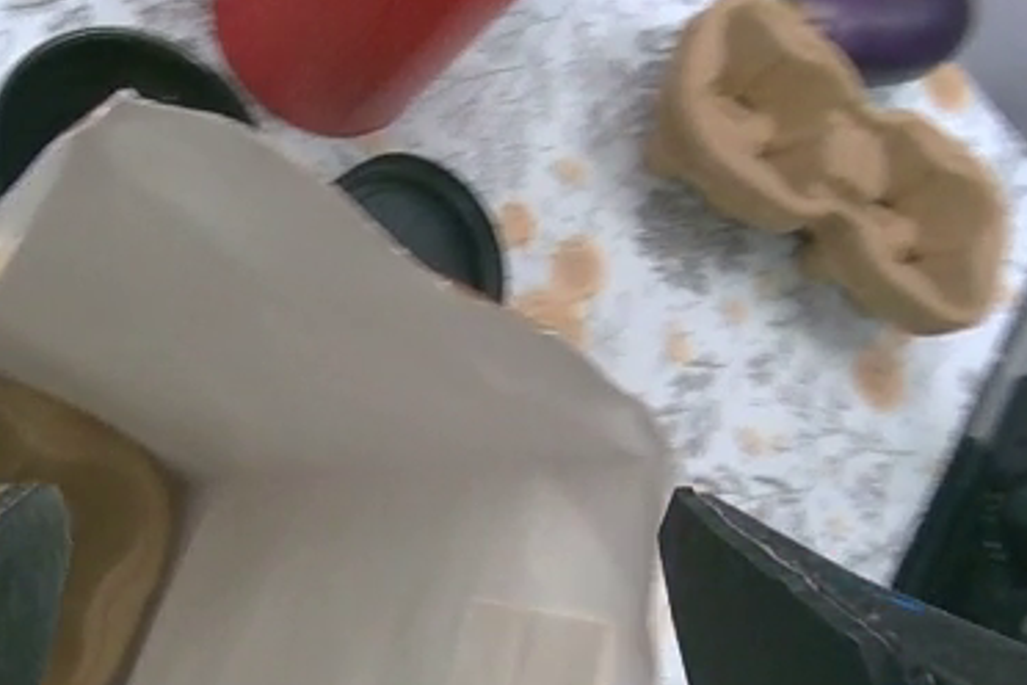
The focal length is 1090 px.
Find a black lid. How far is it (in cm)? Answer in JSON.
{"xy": [409, 194], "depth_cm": 45.4}
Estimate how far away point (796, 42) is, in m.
0.541
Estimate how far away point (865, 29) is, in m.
0.570
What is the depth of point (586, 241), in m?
0.538
